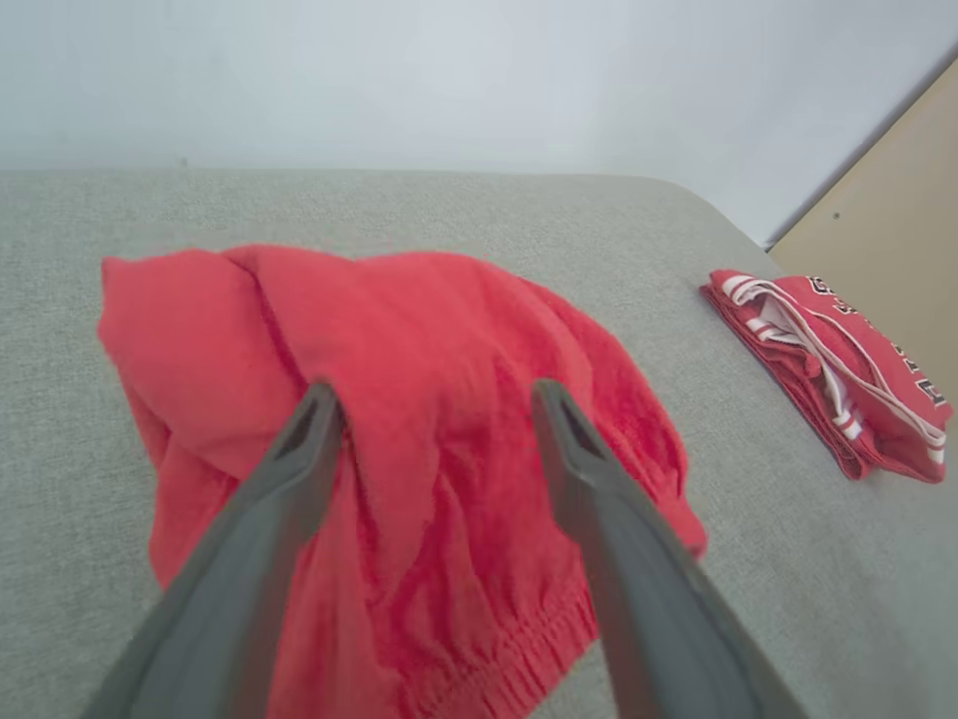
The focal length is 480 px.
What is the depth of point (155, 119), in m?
0.404
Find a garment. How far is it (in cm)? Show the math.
Location: (874, 407)
Edges: (772, 281), (932, 482)
Size in pixels = sqrt((932 - 772)^2 + (482 - 281)^2) = 257 px
Physical size ≈ 15.6 cm
Distance = focal length * physical size / size in pixels = 480 * 15.6 / 257 = 29.1 cm
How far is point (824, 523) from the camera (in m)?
0.267
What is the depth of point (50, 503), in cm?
15.1
